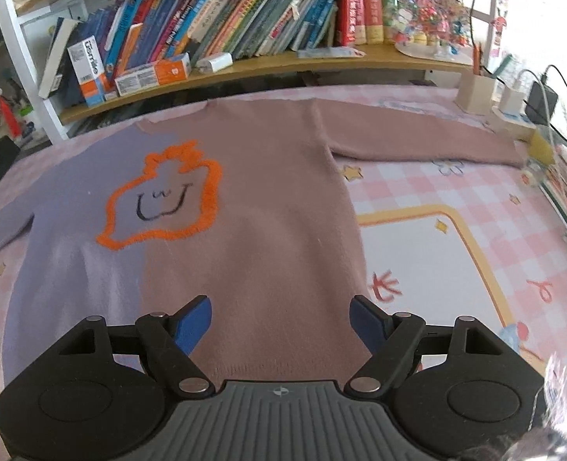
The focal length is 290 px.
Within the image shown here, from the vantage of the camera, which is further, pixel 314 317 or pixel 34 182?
pixel 34 182

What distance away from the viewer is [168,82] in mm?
457

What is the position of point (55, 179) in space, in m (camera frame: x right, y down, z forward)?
(-0.358, -0.081, 0.352)

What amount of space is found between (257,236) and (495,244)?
225 mm

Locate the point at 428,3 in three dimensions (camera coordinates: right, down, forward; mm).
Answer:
(270, -420, 368)

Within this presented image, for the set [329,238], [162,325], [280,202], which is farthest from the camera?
[280,202]

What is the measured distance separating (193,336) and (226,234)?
0.151 m

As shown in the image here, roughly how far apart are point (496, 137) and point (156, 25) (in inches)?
23.96

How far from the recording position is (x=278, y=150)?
327 millimetres

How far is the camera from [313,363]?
0.175 meters

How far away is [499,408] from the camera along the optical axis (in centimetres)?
3.9

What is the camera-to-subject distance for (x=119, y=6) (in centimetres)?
36.2

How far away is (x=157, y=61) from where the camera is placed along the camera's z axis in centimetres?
45.5

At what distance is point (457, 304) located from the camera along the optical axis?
194 mm

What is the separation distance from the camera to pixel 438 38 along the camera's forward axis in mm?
421

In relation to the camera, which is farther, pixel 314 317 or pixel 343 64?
pixel 343 64

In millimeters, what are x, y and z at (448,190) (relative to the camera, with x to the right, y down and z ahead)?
(175, -42, 273)

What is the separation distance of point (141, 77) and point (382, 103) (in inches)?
16.77

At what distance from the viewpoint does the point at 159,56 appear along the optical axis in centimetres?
45.7

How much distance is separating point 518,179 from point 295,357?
34.2 centimetres

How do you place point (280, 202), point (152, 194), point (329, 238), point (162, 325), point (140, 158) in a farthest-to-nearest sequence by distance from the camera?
1. point (140, 158)
2. point (152, 194)
3. point (280, 202)
4. point (329, 238)
5. point (162, 325)

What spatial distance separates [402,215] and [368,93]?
0.278 metres

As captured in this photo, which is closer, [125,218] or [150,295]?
[150,295]
